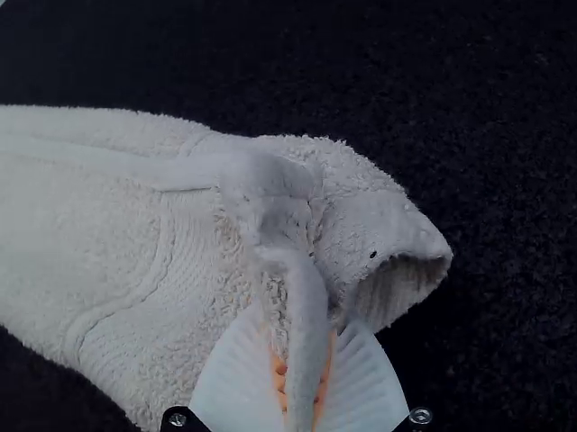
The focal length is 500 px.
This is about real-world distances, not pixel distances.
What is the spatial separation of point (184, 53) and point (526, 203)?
166mm

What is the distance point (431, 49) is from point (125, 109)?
13.6 centimetres

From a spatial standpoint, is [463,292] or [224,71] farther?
[224,71]

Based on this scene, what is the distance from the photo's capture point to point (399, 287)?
120mm

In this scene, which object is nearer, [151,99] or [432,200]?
[432,200]

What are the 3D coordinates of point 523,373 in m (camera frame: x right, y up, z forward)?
(0.053, -0.034, 0.099)

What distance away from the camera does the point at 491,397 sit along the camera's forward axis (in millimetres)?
99

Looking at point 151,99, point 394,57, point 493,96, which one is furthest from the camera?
point 151,99

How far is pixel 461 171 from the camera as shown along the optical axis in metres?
0.131

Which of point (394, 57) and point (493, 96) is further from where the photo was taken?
point (394, 57)

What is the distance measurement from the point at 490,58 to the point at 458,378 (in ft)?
0.344

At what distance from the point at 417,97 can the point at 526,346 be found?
0.085m

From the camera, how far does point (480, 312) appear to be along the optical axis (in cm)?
11.1

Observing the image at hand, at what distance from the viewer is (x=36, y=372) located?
0.156 m

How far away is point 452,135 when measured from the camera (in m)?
0.138

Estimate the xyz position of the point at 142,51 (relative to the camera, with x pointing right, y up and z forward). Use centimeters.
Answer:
(-7.9, 9.0, 23.4)

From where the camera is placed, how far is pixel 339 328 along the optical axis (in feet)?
0.382

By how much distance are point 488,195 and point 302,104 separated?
0.073 metres

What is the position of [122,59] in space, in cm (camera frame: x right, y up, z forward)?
(-9.3, 8.9, 24.0)

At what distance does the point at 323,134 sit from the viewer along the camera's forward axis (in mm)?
157

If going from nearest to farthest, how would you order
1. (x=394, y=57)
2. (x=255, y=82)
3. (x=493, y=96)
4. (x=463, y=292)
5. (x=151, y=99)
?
(x=463, y=292), (x=493, y=96), (x=394, y=57), (x=255, y=82), (x=151, y=99)

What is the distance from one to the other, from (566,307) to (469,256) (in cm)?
3.0

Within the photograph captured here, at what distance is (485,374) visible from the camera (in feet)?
0.337
